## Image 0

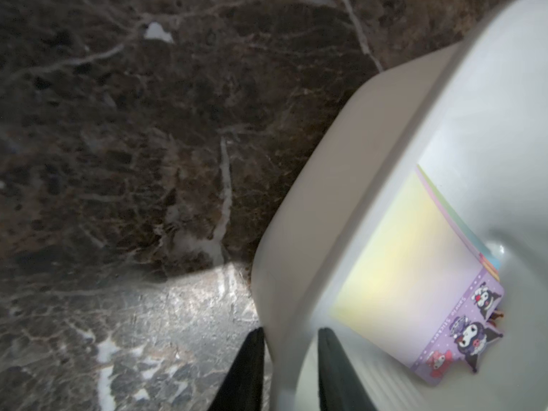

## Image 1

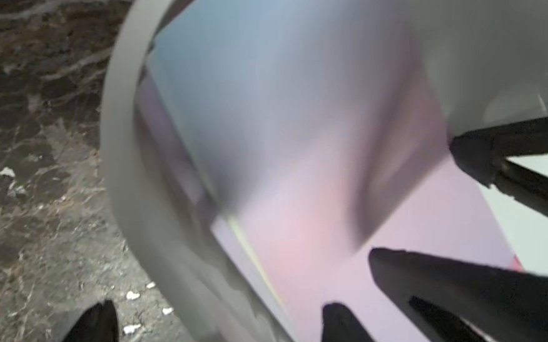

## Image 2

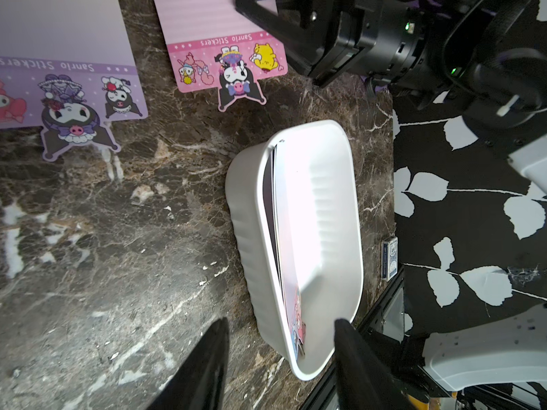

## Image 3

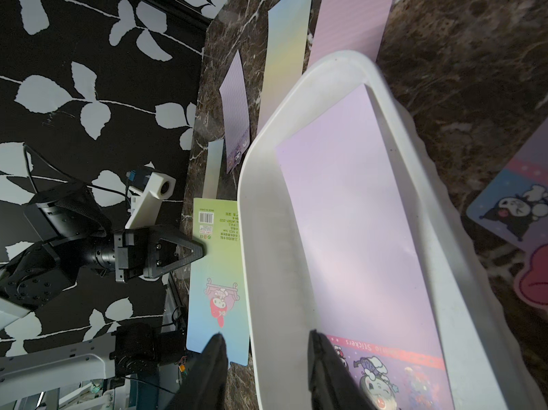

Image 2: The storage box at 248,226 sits 20 cm from the camera.
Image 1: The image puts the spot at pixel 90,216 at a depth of 15 cm.
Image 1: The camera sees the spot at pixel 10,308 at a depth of 15 cm.
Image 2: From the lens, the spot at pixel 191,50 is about 19 cm away.
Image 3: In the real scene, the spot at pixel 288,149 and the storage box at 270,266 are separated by 10 cm, point to point.
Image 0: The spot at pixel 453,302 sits 17 cm from the camera.
